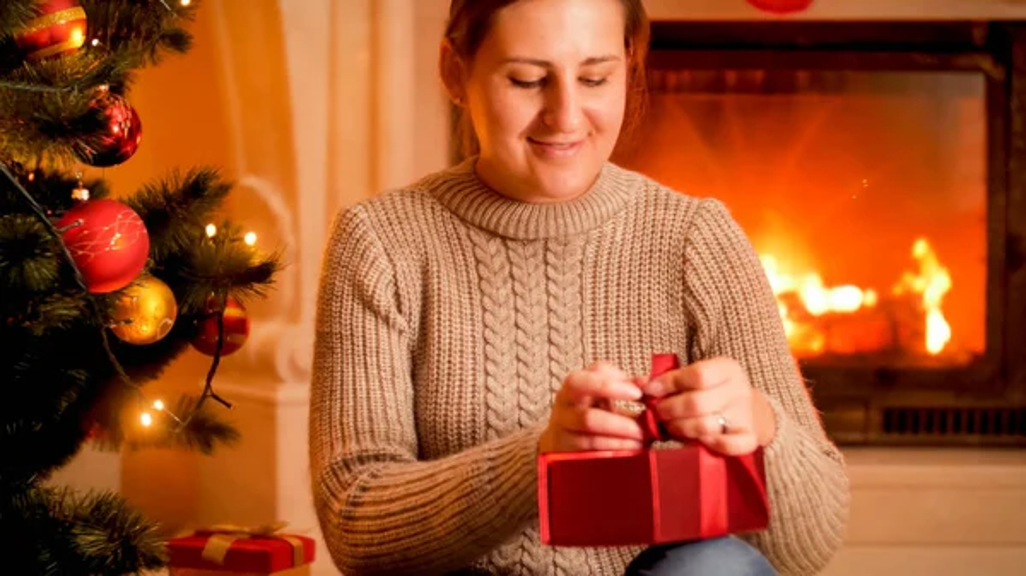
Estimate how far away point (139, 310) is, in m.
1.510
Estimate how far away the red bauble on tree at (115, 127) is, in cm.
140.9
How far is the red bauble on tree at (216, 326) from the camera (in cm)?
174.8
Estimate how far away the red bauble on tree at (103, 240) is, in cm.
136.7
